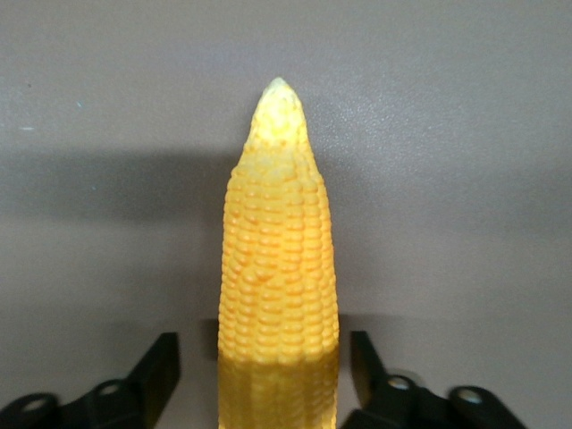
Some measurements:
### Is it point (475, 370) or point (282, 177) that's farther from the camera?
Point (475, 370)

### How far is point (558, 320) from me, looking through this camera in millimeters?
165 millimetres

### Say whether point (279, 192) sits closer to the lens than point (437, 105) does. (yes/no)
Yes

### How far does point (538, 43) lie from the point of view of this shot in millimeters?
144 millimetres

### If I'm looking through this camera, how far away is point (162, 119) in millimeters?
146 millimetres

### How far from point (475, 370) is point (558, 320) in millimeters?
46 millimetres

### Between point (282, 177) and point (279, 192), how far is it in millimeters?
5 millimetres

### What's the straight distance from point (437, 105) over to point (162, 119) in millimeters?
117 millimetres

